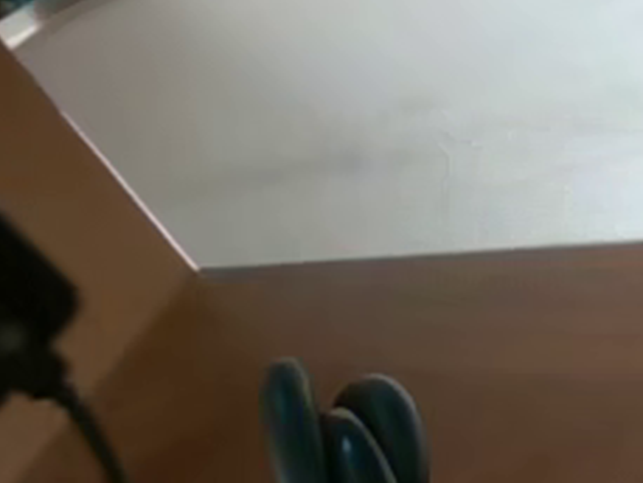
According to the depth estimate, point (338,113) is 86 centimetres from the camera.
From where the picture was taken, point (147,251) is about 121 centimetres away.
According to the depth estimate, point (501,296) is 80 centimetres from the camera.
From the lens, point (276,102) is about 90 centimetres away.
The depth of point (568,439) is 63 centimetres.
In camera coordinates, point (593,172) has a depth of 73 centimetres.
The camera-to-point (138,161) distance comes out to 113 centimetres.
